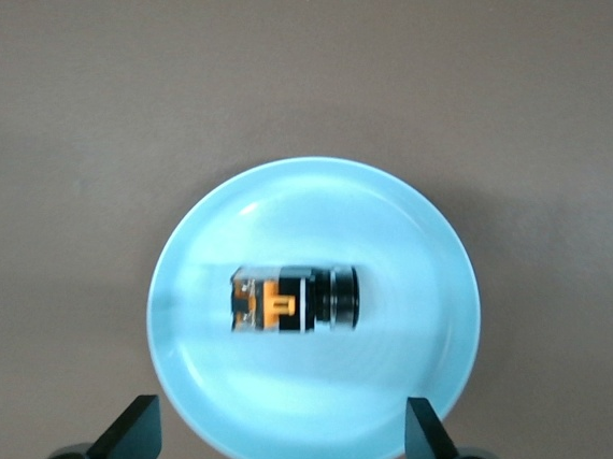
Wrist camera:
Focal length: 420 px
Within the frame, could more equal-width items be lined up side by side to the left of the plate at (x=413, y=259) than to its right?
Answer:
yes
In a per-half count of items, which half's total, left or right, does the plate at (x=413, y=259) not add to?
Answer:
left
